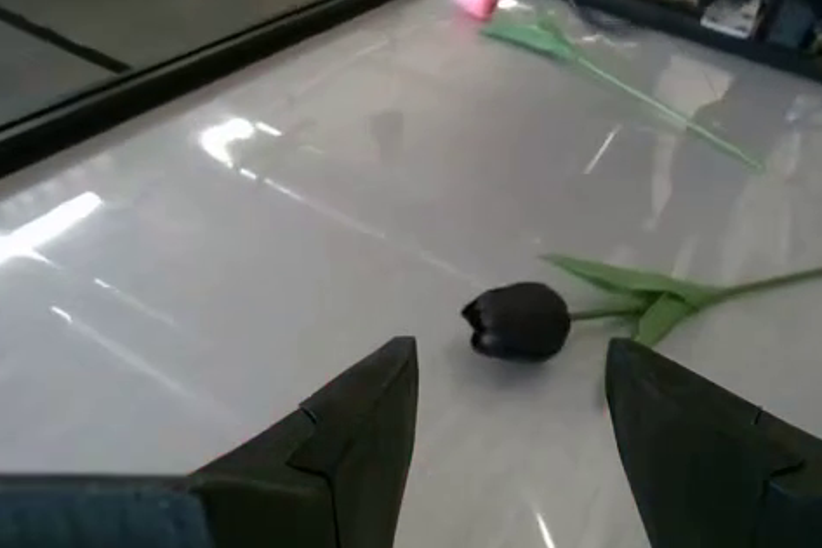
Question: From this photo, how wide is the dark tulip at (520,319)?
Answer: 0.032 metres.

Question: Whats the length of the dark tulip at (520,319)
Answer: 0.046 metres.

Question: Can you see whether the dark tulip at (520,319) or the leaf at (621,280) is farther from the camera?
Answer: The leaf.

